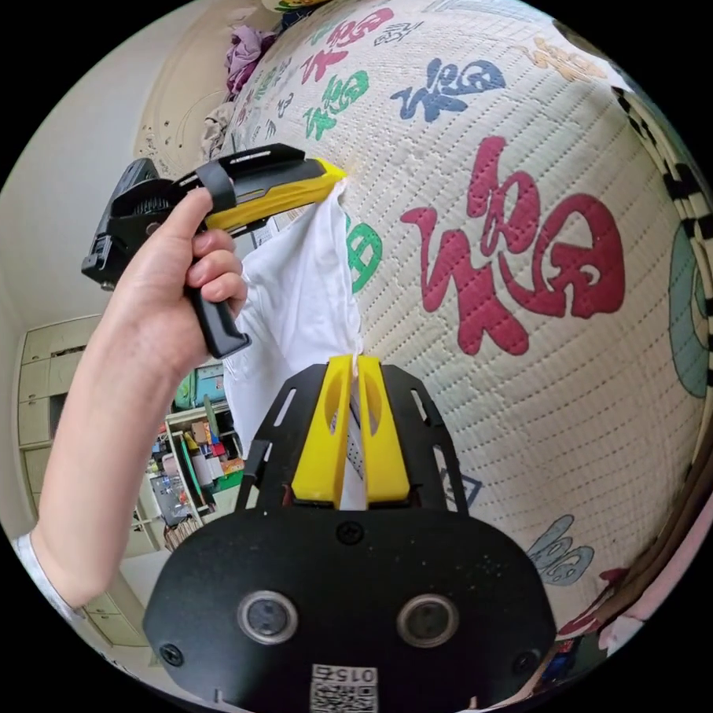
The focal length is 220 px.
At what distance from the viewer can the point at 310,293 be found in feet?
0.85

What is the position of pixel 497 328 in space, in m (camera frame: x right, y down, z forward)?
(0.090, -0.019, 0.125)

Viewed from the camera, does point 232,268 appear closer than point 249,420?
Yes

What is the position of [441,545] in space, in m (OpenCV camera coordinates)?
(0.021, 0.046, 0.040)

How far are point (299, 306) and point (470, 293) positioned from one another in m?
0.21

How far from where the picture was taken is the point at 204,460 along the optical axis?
217.4 centimetres

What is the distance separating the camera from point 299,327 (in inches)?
11.05

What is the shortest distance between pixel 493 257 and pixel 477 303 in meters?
0.03

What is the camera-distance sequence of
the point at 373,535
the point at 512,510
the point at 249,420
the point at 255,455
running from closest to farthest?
the point at 373,535, the point at 255,455, the point at 512,510, the point at 249,420

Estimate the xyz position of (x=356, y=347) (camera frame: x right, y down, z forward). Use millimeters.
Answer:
(0, -10, 222)

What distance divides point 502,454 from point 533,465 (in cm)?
2.5

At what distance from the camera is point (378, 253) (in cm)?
18.5

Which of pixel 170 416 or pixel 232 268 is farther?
pixel 170 416

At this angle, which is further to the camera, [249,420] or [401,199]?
[249,420]

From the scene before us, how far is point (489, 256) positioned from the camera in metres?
0.12

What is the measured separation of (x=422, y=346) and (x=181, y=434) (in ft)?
9.27

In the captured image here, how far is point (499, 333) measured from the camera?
4.90 inches

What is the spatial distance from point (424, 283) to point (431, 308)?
20 mm

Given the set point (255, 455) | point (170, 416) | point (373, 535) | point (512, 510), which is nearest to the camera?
point (373, 535)

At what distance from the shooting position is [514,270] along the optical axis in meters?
0.11

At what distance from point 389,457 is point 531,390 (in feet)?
0.36

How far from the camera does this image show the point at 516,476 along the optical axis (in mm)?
121

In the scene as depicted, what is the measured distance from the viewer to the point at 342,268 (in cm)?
22.0
